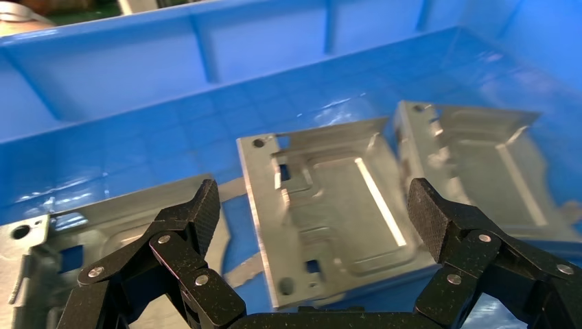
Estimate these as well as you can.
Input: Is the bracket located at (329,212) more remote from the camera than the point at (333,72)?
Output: no
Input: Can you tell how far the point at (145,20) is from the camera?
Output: 9.8 in
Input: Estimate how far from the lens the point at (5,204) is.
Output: 9.7 in
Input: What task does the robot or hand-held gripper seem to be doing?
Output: It seems to be picking up or placing metal parts in a blue container.
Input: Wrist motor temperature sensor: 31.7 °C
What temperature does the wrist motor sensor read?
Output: The wrist motor temperature sensor reads 31.7 °C.
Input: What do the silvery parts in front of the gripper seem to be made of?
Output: They seem to be made of sheet metal.
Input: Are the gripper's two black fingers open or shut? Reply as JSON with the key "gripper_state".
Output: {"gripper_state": "open"}
